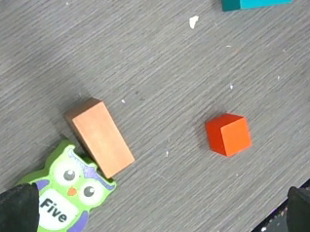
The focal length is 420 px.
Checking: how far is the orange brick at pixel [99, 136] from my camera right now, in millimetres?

It's roughly 287 mm from the lens.

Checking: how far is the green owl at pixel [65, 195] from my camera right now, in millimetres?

It's roughly 291 mm from the lens.

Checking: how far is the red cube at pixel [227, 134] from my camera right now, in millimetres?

It's roughly 331 mm from the lens.

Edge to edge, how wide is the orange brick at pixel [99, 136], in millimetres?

My estimate is 26 mm.

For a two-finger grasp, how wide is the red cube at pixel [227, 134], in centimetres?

Best guess: 3.5 cm.

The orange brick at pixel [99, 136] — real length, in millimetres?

About 53 mm, I think.

